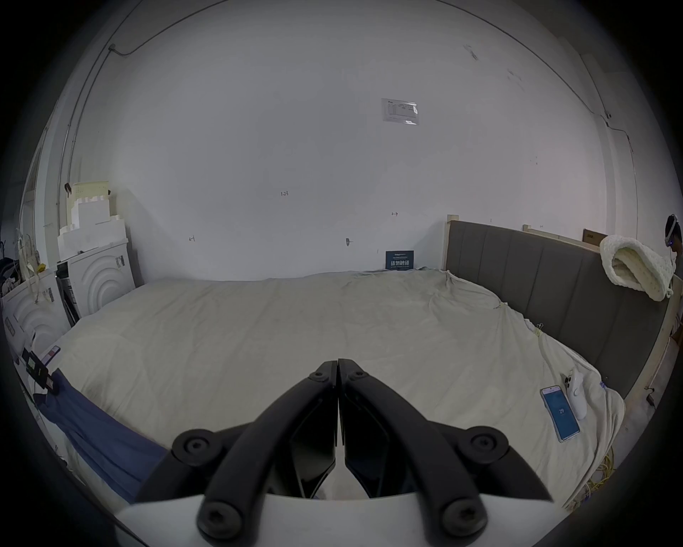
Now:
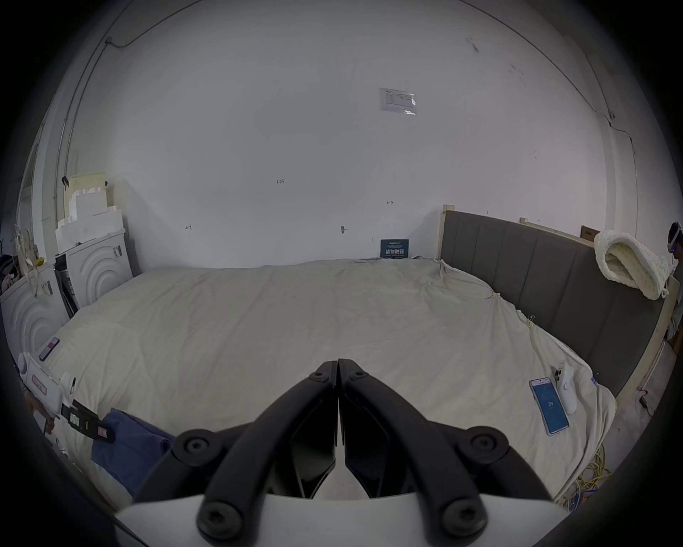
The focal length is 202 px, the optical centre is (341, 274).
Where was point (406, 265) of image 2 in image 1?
[412, 276]
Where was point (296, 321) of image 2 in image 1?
[303, 336]
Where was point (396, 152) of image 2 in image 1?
[399, 163]
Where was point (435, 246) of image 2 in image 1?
[440, 256]
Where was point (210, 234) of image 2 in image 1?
[214, 246]
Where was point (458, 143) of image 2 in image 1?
[460, 152]
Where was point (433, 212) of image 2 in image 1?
[438, 223]
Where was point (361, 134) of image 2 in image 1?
[364, 145]
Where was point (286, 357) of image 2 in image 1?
[294, 374]
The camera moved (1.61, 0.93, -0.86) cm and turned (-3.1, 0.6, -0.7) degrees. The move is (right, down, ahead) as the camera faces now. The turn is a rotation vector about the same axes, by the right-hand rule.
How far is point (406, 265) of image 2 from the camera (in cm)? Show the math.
Match in image 1: (412, 276)
Lens distortion: small
Without the rotation = (412, 276) rotated by (3.1, -0.6, 0.7) degrees = (410, 266)
Shift in x = 410 − 406 = 4 px, too small to triangulate
Estimated depth ≈ 100.8 cm
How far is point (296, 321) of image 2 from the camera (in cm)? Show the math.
Match in image 1: (303, 336)
Lens distortion: small
Without the rotation = (303, 336) rotated by (3.1, -0.6, 0.7) degrees = (301, 324)
Shift in x = 301 − 296 = 5 px, too small to triangulate
Estimated depth ≈ 57.2 cm
